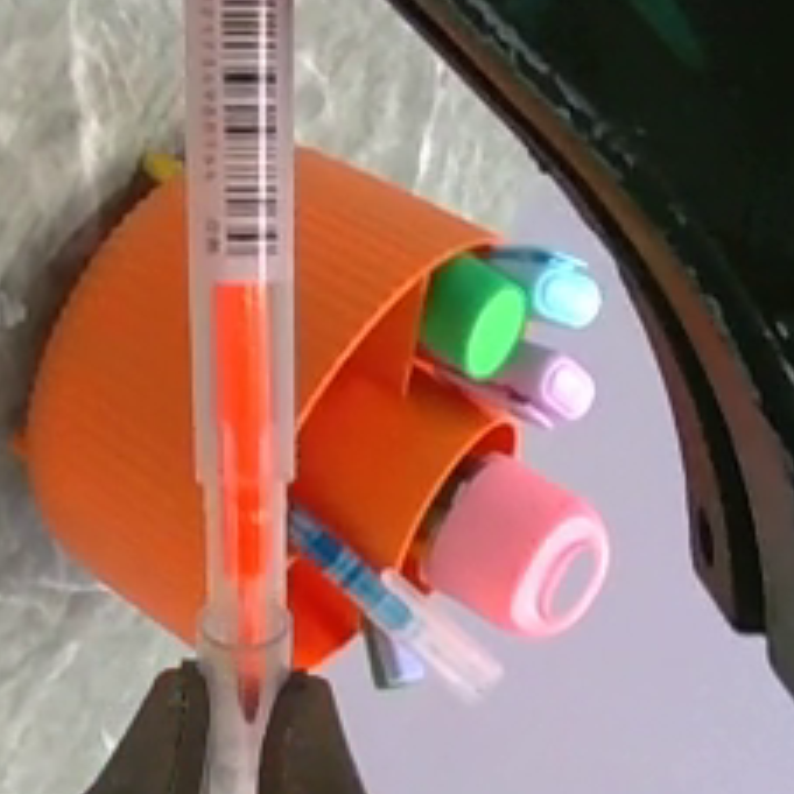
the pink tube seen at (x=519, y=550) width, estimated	2.0in
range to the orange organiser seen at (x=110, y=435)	14.2in
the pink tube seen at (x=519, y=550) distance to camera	14.5in
